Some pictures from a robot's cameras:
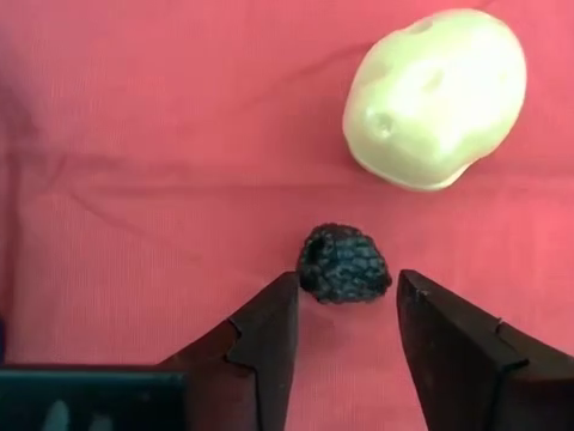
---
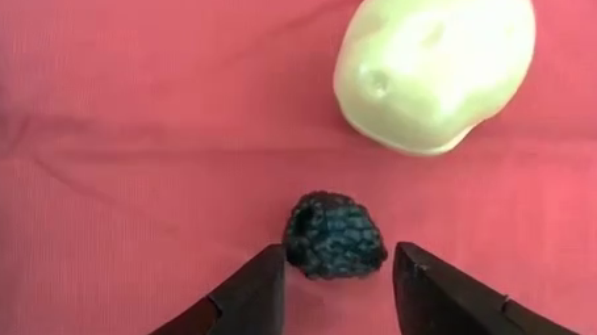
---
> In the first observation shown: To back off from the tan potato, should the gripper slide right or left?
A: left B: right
A
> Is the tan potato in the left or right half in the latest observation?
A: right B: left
A
